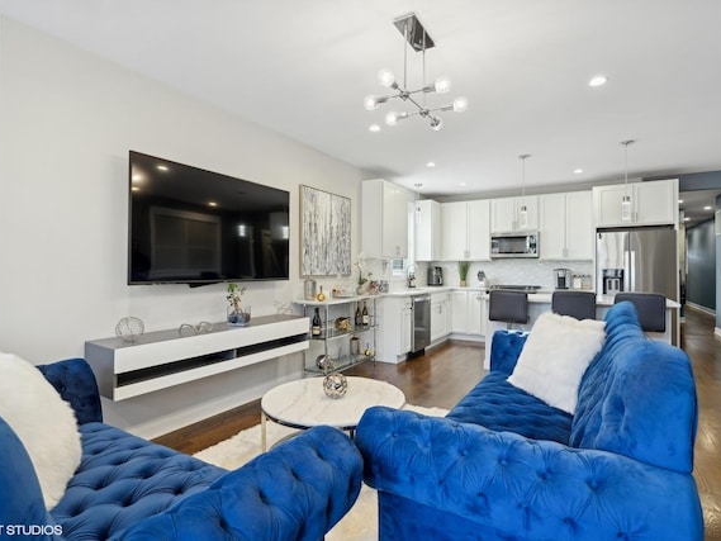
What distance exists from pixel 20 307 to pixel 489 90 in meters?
3.44

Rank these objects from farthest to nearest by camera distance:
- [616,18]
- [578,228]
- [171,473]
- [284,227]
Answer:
[578,228] > [284,227] > [616,18] > [171,473]

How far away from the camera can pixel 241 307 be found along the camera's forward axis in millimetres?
3601

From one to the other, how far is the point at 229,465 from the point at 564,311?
3327mm

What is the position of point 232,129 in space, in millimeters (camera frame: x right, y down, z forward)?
(-1138, -1253, 3551)

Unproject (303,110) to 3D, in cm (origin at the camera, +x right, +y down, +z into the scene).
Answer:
(-50, -139, 347)

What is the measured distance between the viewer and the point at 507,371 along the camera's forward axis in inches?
110

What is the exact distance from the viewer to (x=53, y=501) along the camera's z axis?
4.33 feet

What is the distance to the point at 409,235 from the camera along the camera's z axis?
22.3ft

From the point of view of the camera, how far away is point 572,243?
605 centimetres

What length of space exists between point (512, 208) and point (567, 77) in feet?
12.2

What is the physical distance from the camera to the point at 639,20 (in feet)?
7.26

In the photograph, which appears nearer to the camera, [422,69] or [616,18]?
[616,18]

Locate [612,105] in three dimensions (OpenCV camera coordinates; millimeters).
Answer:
(2126, -1387, 3330)

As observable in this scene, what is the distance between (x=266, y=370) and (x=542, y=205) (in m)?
4.86

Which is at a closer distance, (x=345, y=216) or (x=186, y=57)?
(x=186, y=57)

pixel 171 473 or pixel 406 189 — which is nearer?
pixel 171 473

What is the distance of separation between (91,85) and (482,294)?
5558 mm

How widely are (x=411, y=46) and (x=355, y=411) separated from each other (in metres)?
2.21

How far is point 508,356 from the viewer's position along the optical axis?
283 cm

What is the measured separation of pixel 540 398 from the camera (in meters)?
2.20

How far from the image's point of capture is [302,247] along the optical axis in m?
4.29

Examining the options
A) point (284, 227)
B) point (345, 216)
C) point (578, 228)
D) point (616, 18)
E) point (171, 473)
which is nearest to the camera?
point (171, 473)
